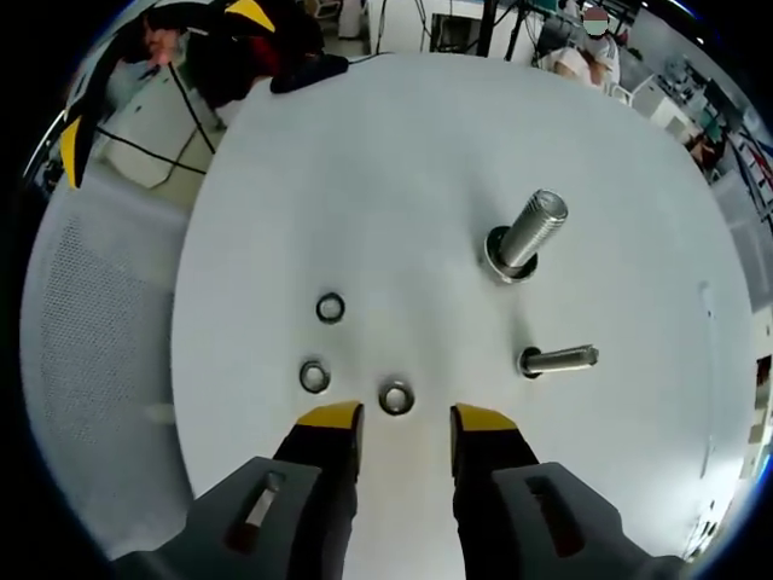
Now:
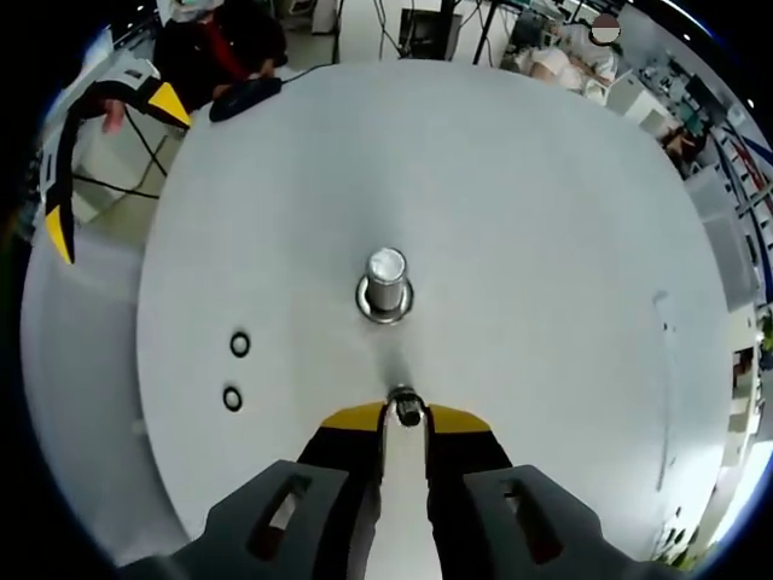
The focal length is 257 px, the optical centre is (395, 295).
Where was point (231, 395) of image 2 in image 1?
[311, 372]
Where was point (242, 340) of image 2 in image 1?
[333, 302]
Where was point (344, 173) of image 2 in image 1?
[435, 143]
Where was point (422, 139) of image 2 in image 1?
[499, 123]
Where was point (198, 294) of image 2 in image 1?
[267, 253]
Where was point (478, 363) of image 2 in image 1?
[583, 327]
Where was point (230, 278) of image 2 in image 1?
[313, 235]
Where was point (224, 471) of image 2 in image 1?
hidden
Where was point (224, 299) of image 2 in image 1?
[304, 257]
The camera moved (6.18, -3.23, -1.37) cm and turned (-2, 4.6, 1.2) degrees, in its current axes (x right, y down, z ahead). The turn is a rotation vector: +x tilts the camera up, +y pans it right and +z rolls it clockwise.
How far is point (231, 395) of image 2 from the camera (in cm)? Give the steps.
In image 1: (311, 372)
Lens distortion: too large to triangulate
Estimated depth ≈ 15.1 cm
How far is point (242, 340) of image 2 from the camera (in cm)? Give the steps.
In image 1: (333, 302)
Lens distortion: too large to triangulate
Estimated depth ≈ 16.3 cm
